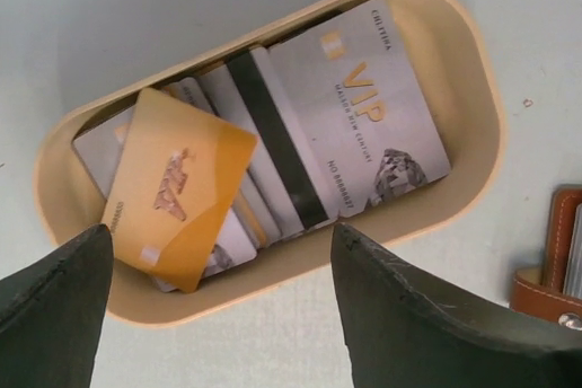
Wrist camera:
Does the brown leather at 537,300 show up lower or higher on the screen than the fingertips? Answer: lower
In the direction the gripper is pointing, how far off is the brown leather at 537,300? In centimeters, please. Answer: 1.9 cm
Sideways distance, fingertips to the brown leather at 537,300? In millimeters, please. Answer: right: 150 mm
